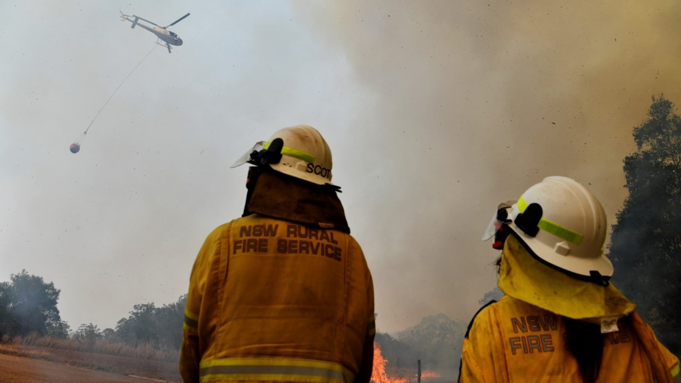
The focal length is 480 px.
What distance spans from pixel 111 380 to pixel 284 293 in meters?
10.5

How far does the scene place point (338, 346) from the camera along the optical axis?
2818 millimetres

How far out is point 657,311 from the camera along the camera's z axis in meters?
15.0

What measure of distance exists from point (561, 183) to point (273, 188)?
1.81 metres

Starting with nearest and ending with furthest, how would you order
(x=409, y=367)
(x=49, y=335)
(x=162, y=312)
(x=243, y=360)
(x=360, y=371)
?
(x=243, y=360)
(x=360, y=371)
(x=49, y=335)
(x=162, y=312)
(x=409, y=367)

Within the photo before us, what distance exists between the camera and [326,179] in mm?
3594

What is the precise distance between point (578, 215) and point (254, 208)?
6.40 feet

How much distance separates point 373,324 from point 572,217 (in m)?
1.44

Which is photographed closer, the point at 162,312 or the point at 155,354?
the point at 155,354

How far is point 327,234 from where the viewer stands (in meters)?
3.04

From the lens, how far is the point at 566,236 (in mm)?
2869

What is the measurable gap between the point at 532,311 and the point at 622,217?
17.6 meters

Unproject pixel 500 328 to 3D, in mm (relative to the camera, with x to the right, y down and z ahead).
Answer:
(860, 737, 2594)

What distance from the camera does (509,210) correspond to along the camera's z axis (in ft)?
10.7

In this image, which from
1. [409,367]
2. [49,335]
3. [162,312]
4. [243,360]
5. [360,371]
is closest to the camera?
[243,360]

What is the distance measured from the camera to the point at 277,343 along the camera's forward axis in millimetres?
2627

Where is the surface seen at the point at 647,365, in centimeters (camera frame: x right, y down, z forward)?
(157, 89, 247)

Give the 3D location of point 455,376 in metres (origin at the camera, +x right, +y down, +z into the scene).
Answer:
(6.24, 10.07, 26.27)

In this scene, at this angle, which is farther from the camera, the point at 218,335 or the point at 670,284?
the point at 670,284

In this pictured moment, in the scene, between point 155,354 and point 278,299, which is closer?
point 278,299

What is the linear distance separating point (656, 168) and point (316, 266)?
1840 cm

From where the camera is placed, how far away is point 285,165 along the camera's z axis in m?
3.46

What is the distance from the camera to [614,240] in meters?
17.1
